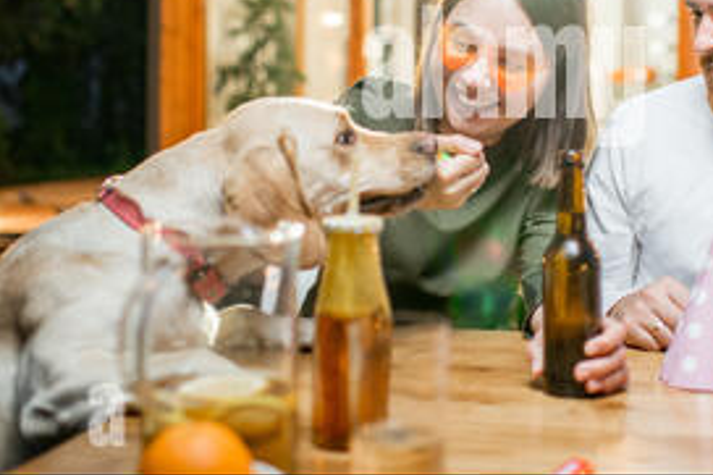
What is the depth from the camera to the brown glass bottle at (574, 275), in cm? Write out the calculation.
Edge pixels: (571, 150), (571, 397)
Real span across the view ~ 24.4 cm
Apparent span = 397 - 150 = 247 px
Focal length ~ 1030 px
Depth = focal length * real span / apparent span = 1030 * 24.4 / 247 = 101.7 cm
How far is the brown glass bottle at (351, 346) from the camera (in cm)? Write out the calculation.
Edge pixels: (354, 214), (345, 451)
Real span across the view ~ 19.3 cm
Apparent span = sqrt((354 - 345)**2 + (451 - 214)**2) = 237 px
Depth = focal length * real span / apparent span = 1030 * 19.3 / 237 = 83.9 cm
